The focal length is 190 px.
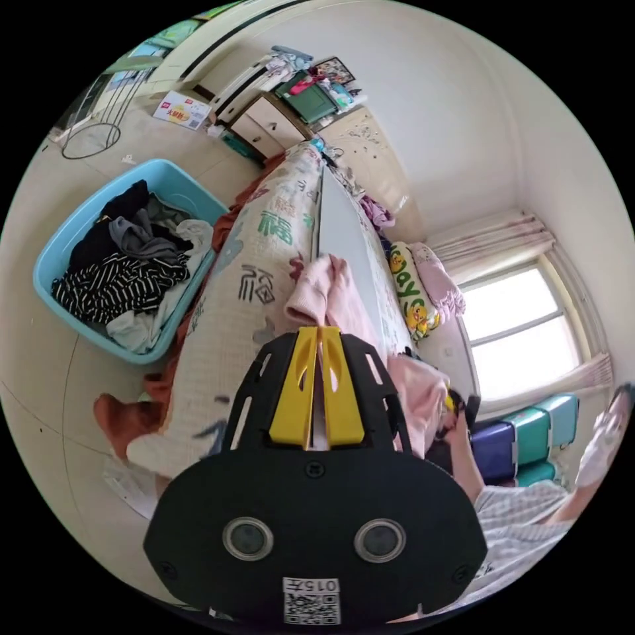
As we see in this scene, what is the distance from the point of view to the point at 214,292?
290 millimetres

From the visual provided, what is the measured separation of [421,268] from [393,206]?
3.419ft

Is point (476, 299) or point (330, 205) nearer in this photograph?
point (330, 205)

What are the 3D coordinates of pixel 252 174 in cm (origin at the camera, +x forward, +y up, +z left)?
(118.2, 123.0, 55.3)

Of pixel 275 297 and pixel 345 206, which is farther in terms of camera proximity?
pixel 345 206

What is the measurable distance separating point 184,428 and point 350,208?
146.9 centimetres

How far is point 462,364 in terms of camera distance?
1.674 m

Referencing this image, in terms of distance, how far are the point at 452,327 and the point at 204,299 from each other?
7.874ft

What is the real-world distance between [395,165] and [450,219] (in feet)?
3.962

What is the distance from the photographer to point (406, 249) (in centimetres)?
187.3

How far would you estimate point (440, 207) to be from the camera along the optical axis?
1964 mm

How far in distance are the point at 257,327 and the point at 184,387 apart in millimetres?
144

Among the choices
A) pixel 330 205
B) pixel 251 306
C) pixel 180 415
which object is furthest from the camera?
pixel 330 205

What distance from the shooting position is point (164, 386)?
0.818 feet

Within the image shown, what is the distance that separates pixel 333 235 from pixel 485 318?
2397 millimetres

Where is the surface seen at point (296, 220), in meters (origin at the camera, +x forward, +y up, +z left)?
(0.509, 0.309, 0.070)

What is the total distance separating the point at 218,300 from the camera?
0.912ft

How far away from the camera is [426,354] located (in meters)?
1.935

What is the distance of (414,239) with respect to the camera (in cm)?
246.3

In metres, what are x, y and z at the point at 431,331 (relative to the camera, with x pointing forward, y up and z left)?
(2.000, -0.098, -1.360)

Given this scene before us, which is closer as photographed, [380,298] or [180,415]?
[180,415]

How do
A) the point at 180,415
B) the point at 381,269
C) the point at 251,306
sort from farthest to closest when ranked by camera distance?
the point at 381,269, the point at 251,306, the point at 180,415

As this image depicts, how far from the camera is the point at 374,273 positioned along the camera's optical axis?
113.5 cm
